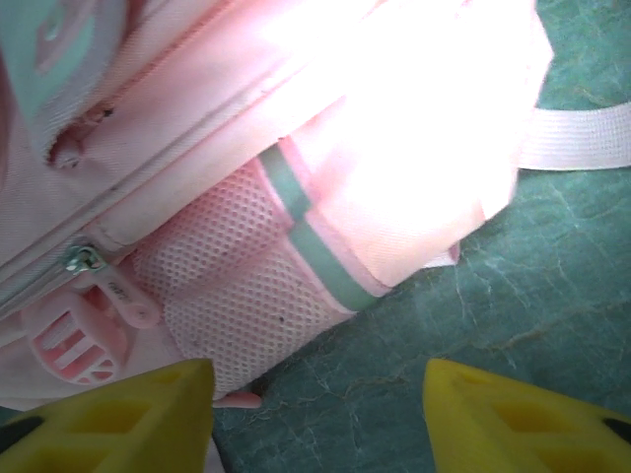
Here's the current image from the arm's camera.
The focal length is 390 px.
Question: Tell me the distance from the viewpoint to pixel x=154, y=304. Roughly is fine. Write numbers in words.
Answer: fourteen centimetres

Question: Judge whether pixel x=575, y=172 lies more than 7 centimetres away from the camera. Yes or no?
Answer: yes

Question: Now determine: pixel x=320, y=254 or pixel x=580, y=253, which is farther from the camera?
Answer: pixel x=580, y=253

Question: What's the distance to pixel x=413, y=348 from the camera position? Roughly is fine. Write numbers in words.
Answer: seventeen centimetres

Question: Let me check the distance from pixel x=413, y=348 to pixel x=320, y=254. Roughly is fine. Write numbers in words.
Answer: eight centimetres

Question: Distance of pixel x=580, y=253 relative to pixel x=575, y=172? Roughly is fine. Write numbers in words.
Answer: three centimetres

